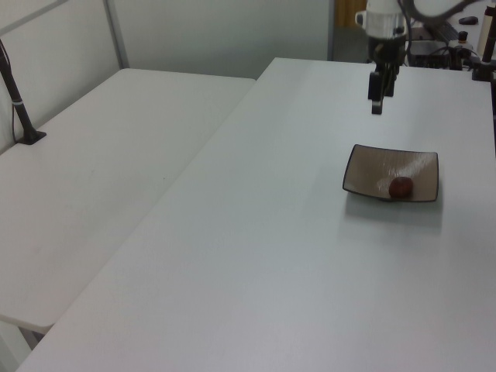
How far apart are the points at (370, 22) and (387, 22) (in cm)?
3.5
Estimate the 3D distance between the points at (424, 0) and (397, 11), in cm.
11.8
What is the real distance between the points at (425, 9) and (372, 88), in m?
0.212
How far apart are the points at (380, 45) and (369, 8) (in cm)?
7.8
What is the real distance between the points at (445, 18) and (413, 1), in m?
0.065
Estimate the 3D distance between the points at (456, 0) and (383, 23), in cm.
16.4
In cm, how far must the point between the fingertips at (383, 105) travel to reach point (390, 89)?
4.7
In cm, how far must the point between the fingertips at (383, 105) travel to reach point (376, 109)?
5.9
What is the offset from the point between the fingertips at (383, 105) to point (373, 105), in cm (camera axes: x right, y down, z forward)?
-3.6, 1.0, -5.0
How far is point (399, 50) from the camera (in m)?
0.973
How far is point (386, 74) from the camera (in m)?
1.003
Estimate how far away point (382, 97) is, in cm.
101.1
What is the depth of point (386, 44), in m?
0.961
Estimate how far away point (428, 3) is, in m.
0.801
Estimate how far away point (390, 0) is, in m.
0.907
